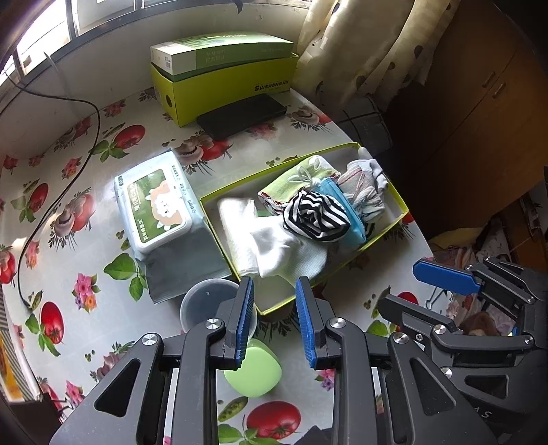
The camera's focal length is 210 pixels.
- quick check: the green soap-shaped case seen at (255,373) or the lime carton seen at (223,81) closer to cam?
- The green soap-shaped case.
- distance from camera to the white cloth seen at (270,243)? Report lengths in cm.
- 21.5cm.
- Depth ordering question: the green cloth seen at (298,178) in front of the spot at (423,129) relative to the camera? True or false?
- True.
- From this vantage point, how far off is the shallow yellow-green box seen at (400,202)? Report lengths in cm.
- 30.2cm.
